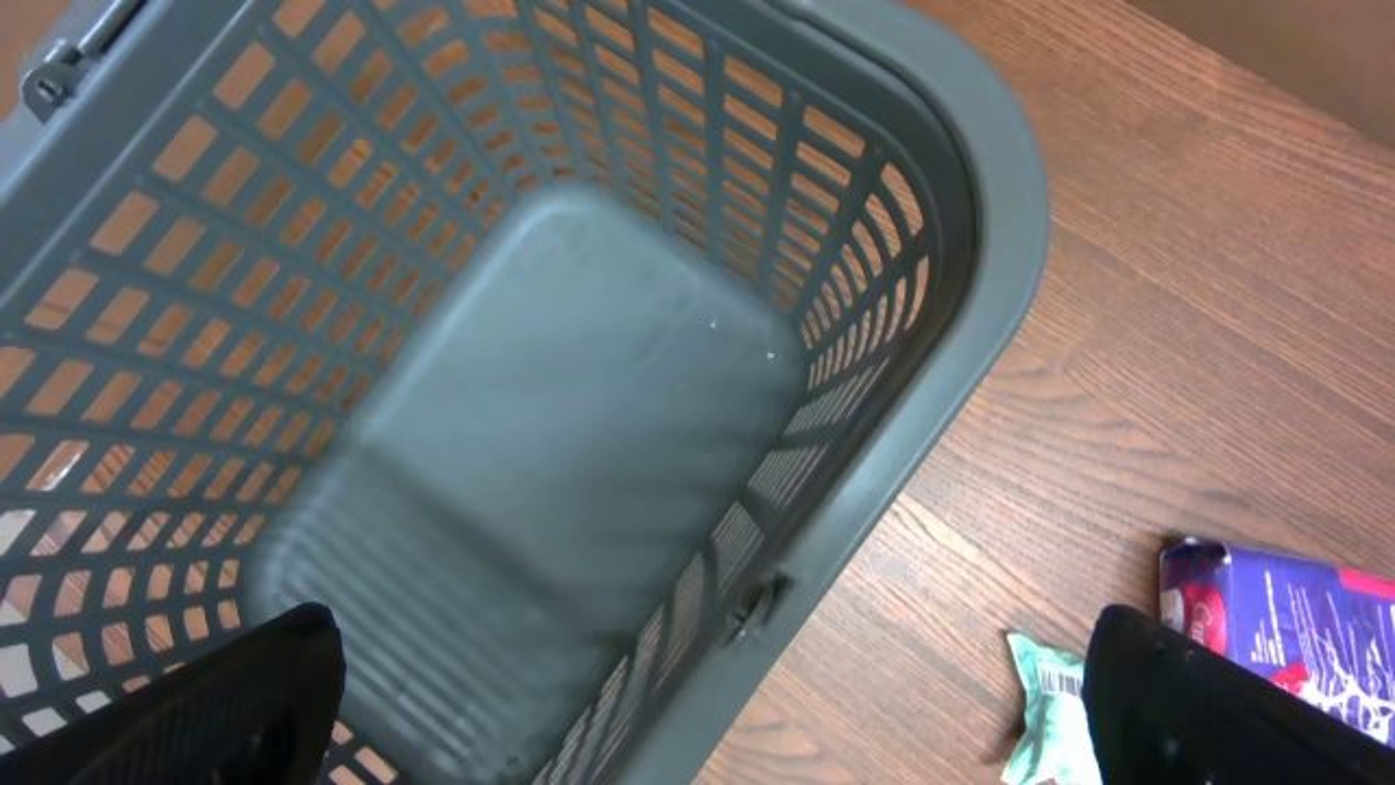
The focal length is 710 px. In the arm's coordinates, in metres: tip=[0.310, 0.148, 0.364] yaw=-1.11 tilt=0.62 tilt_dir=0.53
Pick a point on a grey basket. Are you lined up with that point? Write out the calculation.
Grey basket: pixel (720, 182)
Going straight down, the gripper lands at: (724, 538)
Error right in the picture ≈ -0.001 m
Error up in the picture ≈ 0.177 m
Picture right, in the arm's axes = (cos(yaw), sin(yaw)) = (cos(-1.11), sin(-1.11)) = (0.445, -0.896)
Picture up, in the arm's axes = (-sin(yaw), cos(yaw)) = (0.896, 0.445)
Move = error right · picture right + error up · picture up = -0.001 · (0.445, -0.896) + 0.177 · (0.896, 0.445) = (0.158, 0.080) m
Goal = tip + move = (0.310, 0.148) + (0.158, 0.080) = (0.468, 0.228) m
Length of the move = √(0.158² + 0.080²) = 0.177 m
Lined up (within 0.02 m)? 0.177 ≥ 0.02, so no
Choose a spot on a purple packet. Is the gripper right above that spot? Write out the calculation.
Purple packet: pixel (1280, 611)
Going straight down, the gripper lands at: (724, 538)
Error right in the picture ≈ 0.302 m
Error up in the picture ≈ -0.035 m
Picture right, in the arm's axes = (cos(yaw), sin(yaw)) = (cos(-1.11), sin(-1.11)) = (0.445, -0.896)
Picture up, in the arm's axes = (-sin(yaw), cos(yaw)) = (0.896, 0.445)
Move = error right · picture right + error up · picture up = 0.302 · (0.445, -0.896) + (-0.035) · (0.896, 0.445) = (0.103, -0.286) m
Goal = tip + move = (0.310, 0.148) + (0.103, -0.286) = (0.413, -0.138) m
Length of the move = √(0.103² + (-0.286)²) = 0.304 m
Lined up (within 0.02 m)? 0.304 ≥ 0.02, so no
